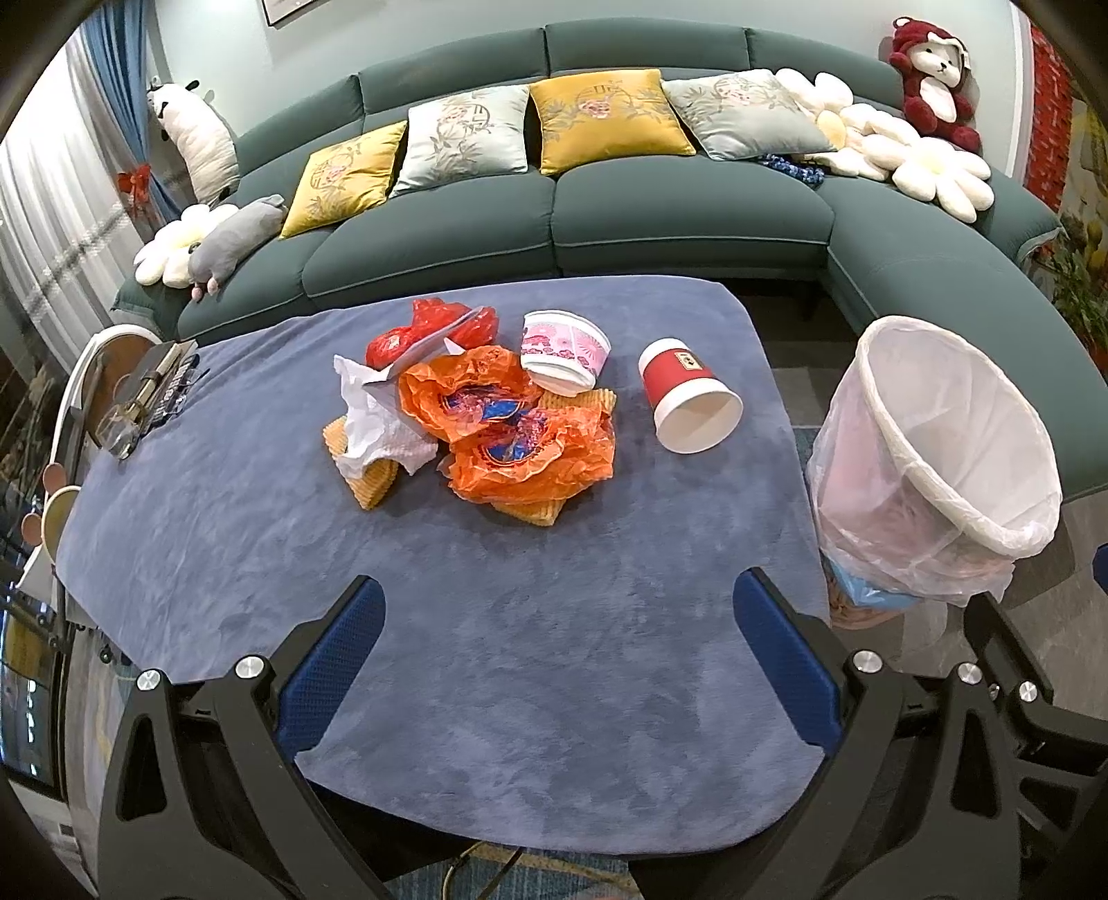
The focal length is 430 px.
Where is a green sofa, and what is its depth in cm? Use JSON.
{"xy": [624, 222], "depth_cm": 84.0}
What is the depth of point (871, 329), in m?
0.270
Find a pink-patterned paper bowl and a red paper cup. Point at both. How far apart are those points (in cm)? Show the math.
Pink-patterned paper bowl: at (565, 350), depth ~ 36.2 cm
Red paper cup: at (686, 399), depth ~ 29.7 cm
Difference across the image ~ 9.9 cm
Depth difference = 36.2 - 29.7 = 6.5 cm
Total distance = sqrt(difference across the image**2 + depth difference**2) = sqrt(9.9**2 + 6.5**2) = 11.8 cm
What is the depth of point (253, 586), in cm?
31.3
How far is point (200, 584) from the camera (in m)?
0.319
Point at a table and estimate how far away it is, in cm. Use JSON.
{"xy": [485, 693], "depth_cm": 24.6}
